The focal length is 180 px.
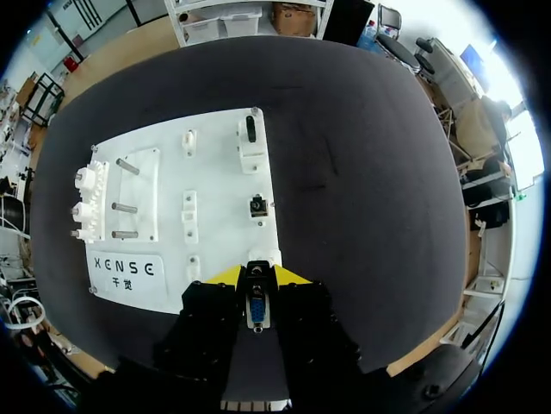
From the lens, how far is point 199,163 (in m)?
0.20

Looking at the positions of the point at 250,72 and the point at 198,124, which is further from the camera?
the point at 250,72

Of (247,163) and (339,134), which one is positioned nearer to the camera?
(247,163)

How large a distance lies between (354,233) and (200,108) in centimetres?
26.9

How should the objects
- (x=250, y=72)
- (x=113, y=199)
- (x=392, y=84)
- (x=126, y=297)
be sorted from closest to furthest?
(x=126, y=297), (x=113, y=199), (x=250, y=72), (x=392, y=84)

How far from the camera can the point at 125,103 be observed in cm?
22.4

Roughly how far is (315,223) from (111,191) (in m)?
0.28

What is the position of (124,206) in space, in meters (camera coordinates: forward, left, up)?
(0.159, 0.157, -0.005)

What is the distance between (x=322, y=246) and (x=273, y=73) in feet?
0.88

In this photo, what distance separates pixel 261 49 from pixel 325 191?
0.29m

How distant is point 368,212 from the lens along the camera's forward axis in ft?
0.70

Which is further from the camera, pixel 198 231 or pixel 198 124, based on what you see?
pixel 198 124

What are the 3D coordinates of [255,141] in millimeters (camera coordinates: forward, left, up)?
(188, 11, 64)

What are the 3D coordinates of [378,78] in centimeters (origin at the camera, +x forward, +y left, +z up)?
(26.1, -23.7, 26.0)

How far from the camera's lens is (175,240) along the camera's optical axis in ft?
0.62

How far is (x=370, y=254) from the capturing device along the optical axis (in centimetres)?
20.4

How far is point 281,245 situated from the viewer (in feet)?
0.66

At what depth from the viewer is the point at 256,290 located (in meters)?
0.09

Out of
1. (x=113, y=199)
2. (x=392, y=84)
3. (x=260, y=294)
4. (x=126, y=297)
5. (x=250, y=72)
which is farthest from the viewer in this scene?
(x=392, y=84)

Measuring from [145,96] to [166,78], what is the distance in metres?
0.05

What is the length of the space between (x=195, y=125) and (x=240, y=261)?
0.18 m

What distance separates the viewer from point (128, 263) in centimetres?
17.6

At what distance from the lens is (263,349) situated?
17.7 centimetres
